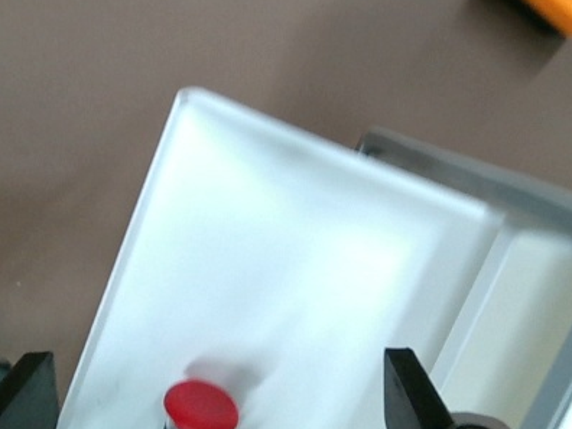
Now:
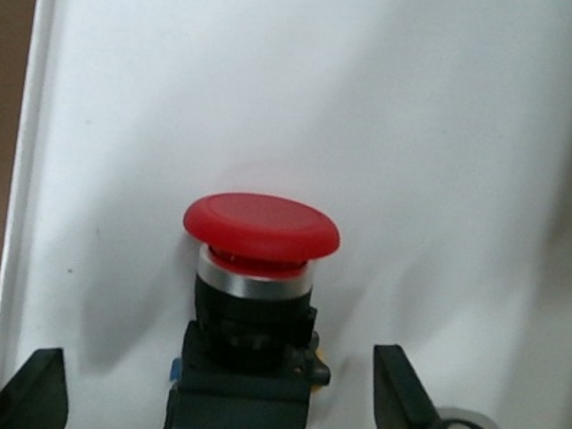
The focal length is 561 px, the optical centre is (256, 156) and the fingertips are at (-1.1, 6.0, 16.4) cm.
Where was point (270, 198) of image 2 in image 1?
[209, 388]
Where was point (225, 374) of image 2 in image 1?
out of view
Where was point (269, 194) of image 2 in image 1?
[209, 383]
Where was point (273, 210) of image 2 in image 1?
[209, 397]
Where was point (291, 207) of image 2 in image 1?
[218, 394]
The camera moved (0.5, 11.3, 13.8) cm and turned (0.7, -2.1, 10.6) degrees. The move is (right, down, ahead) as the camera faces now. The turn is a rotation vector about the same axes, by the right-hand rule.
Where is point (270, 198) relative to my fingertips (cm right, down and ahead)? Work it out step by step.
Same point in image 1: (209, 388)
Lens distortion: small
Without the rotation = (209, 388) rotated by (-0.7, 2.1, -10.6) degrees = (274, 399)
Parallax in y = 399 - 198 = 201 px
Pixels from centre = 399 - 156 = 243 px
Depth = (focal length * move down - pixels from centre * move ahead) / parallax = (561 * 11.3 - 243 * 13.8) / 201 = (6339.3 - 3353.4) / 201 = 2985.9 / 201 = 14.9 cm
Right of the camera = (x - centre x) * depth / focal length = (270 - 256) * 14.9 / 561 = 0.4 cm
Down from the camera = (y - centre y) * depth / focal length = (198 - 156) * 14.9 / 561 = 1.1 cm
Offset = (right, down, depth) - fingertips = (0.4, 1.1, 14.9) - (-1.1, 6.0, 16.4) = (1.5, -4.9, -1.5) cm
Between the fingers? no
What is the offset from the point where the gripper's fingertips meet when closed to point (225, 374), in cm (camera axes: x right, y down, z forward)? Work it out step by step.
Same point in image 1: out of view, so can't triangulate
Depth by eye ~ 13.3 cm
Right of the camera = (x - centre x) * depth / focal length = (225 - 256) * 13.3 / 561 = -0.7 cm
Down from the camera = (y - centre y) * depth / focal length = (374 - 156) * 13.3 / 561 = 5.2 cm
Offset = (right, down, depth) - fingertips = (-0.7, 5.2, 13.3) - (-1.1, 6.0, 16.4) = (0.4, -0.8, -3.1) cm
Between the fingers? maybe
